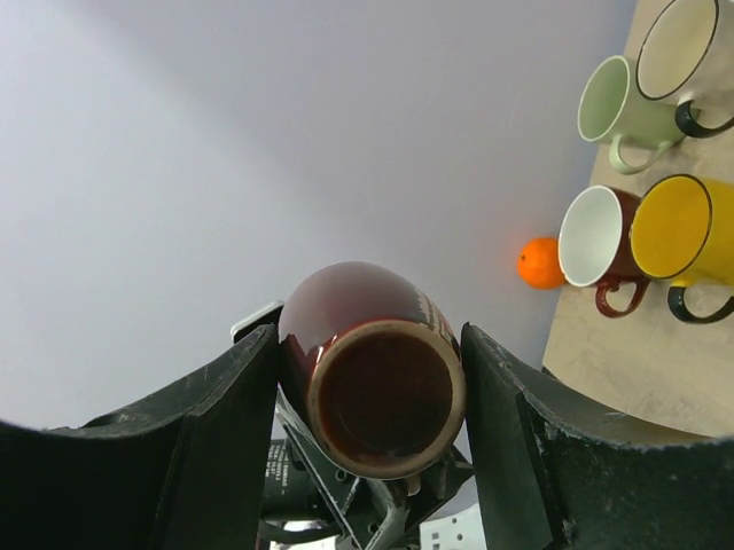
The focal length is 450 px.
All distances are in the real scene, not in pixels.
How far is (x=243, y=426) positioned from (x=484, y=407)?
0.179 feet

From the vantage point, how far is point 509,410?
8.6cm

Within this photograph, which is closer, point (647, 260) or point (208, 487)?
point (208, 487)

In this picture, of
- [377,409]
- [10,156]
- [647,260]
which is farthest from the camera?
[10,156]

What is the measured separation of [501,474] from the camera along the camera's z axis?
91mm

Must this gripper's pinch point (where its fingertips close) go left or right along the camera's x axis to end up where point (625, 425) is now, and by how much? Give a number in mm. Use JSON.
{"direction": "right", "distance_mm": 39}

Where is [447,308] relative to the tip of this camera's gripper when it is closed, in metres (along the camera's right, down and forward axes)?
(0.112, 0.023, 0.548)

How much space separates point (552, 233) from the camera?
0.679 meters

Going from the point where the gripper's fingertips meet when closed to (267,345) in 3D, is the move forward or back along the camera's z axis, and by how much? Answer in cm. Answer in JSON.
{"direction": "back", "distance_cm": 2.7}

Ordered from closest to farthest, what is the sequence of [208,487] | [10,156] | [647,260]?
[208,487]
[647,260]
[10,156]

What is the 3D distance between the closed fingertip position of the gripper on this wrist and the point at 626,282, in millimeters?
424

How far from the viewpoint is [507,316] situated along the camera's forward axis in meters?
0.709

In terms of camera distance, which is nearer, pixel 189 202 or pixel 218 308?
pixel 189 202

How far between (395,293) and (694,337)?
43.3 centimetres

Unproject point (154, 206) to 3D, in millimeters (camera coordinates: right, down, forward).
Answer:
(-306, -104, 618)

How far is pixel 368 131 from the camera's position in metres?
0.620

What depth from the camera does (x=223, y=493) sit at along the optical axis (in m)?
0.083

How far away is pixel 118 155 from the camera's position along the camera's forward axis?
0.596 meters

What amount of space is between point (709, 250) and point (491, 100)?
381 millimetres

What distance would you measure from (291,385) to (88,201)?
24.69 inches

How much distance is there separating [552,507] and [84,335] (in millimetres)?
743

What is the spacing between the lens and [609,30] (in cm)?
61.3

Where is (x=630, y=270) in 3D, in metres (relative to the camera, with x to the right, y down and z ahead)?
(0.258, -0.011, 0.455)

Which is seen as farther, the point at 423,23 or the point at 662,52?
the point at 423,23

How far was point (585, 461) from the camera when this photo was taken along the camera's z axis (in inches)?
2.15

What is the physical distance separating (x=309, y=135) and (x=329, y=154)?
3.7cm

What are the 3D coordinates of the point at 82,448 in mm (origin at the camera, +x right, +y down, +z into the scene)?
(-30, 17, 46)
